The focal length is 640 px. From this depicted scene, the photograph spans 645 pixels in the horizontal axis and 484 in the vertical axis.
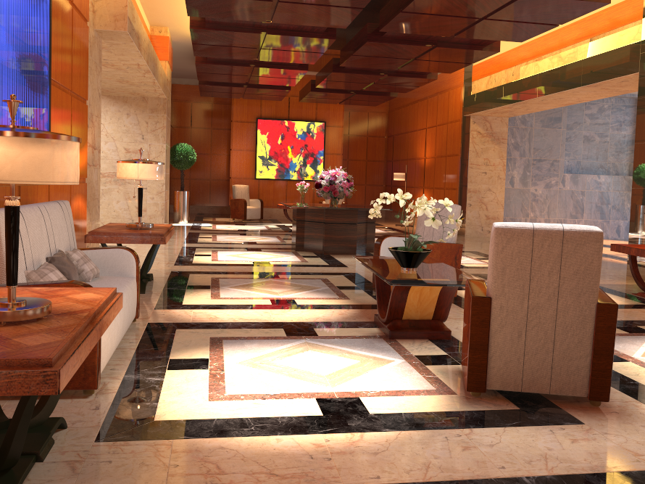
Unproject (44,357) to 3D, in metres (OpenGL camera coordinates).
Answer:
(-0.81, -0.33, -1.88)

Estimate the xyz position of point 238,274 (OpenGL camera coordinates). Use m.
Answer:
(-1.00, -0.39, -7.67)

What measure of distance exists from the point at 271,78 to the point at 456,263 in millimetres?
8455

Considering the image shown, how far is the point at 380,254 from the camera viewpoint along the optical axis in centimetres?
665

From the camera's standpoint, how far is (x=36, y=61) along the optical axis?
450 cm

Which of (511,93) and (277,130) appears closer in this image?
(511,93)

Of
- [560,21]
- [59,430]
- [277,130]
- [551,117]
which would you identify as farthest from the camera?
[277,130]

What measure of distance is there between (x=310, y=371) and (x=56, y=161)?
7.08ft

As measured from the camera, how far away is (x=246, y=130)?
18132 mm

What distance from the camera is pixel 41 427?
105 inches

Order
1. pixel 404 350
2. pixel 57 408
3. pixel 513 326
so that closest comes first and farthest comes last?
pixel 57 408, pixel 513 326, pixel 404 350

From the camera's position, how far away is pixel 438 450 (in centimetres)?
280

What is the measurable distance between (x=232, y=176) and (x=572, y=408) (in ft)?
51.0

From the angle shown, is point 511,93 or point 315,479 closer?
point 315,479

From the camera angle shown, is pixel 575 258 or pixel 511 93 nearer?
pixel 575 258

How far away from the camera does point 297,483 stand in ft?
8.06

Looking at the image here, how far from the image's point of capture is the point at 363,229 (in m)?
10.5

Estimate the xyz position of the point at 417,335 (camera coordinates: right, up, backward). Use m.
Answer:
(0.70, -0.69, -4.77)

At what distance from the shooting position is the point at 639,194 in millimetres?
8445

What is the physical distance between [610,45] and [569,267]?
730 centimetres

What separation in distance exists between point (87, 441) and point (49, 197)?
2951mm

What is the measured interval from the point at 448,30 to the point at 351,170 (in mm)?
12265

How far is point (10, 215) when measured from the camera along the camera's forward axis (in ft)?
7.57
